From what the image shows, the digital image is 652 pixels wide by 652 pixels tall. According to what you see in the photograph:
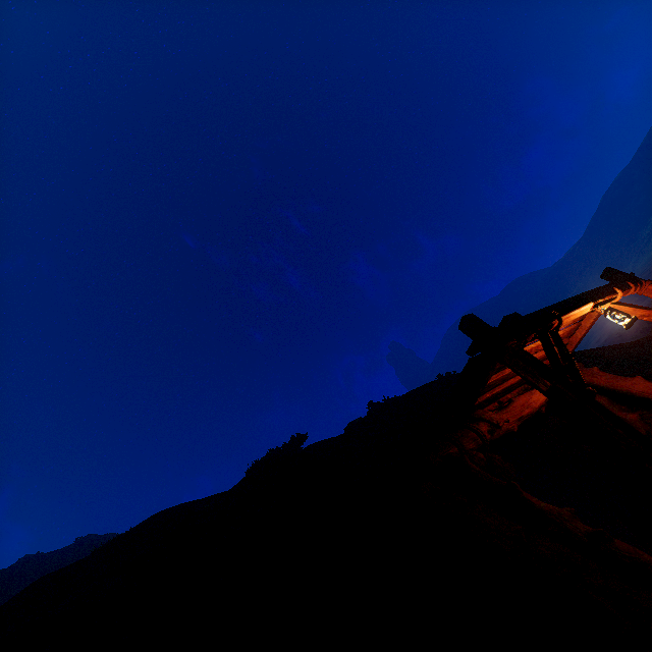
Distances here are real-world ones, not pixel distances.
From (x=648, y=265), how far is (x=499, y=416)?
70.9 metres

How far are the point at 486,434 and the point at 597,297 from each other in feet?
9.59

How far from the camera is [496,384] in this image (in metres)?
5.90

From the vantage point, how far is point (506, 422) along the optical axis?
580cm

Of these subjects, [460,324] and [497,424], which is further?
[497,424]

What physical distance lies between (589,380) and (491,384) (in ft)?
11.3

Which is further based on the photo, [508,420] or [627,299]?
[627,299]

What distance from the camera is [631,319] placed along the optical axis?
5.04 metres

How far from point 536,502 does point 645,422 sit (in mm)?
4854

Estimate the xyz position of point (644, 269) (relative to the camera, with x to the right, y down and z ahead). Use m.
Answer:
(53.16, -9.44, 54.44)

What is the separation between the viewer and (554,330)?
4723 millimetres

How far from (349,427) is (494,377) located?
5.71 m

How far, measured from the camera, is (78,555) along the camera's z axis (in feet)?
82.4

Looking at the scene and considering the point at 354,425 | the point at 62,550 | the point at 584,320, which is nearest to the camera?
the point at 584,320

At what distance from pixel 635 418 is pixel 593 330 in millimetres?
65680

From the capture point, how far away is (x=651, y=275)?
45.5 metres

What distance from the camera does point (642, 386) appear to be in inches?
262

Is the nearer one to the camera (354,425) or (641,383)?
(641,383)

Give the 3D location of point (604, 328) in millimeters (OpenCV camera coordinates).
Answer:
(44978, 411, 52625)

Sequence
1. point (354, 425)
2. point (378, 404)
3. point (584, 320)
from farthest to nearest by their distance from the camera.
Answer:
point (378, 404), point (354, 425), point (584, 320)

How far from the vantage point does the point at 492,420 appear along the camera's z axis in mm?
5793

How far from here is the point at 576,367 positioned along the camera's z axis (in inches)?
160

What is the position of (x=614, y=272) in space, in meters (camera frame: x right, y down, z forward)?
(5.90, -1.09, 6.66)
